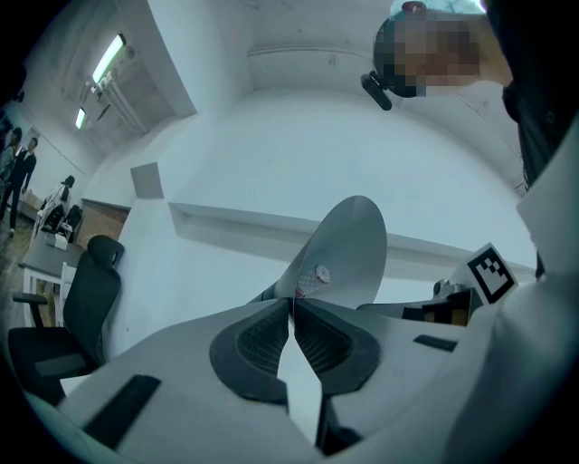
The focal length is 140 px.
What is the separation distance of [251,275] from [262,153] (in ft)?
2.032

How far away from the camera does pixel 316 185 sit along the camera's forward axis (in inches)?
21.99

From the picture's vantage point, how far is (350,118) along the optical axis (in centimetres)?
76.5

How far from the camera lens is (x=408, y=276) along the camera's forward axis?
54.5 cm

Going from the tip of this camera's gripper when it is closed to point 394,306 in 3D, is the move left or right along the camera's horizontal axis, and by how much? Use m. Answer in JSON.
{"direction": "right", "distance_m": 0.099}

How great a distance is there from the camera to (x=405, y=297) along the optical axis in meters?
0.509

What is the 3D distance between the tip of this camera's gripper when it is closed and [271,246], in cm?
54.3

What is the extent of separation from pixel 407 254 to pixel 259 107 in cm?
148.2

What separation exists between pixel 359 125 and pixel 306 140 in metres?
0.443

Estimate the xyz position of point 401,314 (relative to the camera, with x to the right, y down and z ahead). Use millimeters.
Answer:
(110, 82, 100)

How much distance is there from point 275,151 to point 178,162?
55.9cm

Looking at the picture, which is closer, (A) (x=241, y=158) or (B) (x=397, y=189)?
(B) (x=397, y=189)

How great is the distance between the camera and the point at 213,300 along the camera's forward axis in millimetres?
560

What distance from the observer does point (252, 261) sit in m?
0.623

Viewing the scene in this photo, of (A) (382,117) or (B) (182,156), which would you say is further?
(A) (382,117)

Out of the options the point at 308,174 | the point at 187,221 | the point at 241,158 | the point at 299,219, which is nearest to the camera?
the point at 299,219

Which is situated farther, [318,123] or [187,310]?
[318,123]

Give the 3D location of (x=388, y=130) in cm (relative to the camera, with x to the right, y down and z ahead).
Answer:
(71.0, -73.5, 71.8)

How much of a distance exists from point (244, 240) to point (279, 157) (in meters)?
0.454

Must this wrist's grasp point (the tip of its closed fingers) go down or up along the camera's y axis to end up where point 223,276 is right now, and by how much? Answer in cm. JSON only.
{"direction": "down", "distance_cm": 16.2}

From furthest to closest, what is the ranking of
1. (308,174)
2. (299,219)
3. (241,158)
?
(241,158)
(308,174)
(299,219)

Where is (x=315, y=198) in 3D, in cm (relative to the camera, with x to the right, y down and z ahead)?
(10.2, -13.3, 53.5)

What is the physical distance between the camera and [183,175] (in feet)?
2.119

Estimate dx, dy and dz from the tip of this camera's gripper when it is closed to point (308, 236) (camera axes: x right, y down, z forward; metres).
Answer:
(0.080, -0.029, 0.543)

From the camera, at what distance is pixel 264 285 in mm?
579

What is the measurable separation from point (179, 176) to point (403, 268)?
131.2cm

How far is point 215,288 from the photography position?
580 mm
